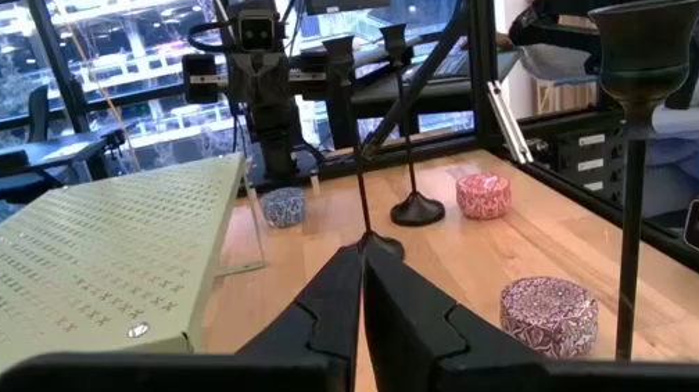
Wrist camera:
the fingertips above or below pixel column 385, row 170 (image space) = Below
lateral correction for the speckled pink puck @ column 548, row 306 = Right
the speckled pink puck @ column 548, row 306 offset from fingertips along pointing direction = 0.17m
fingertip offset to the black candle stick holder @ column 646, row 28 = Right: 0.09m, then up: 0.05m, then forward: 0.05m
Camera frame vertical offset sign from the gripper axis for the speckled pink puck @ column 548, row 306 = Down
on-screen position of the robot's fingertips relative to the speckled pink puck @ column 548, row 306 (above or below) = Above
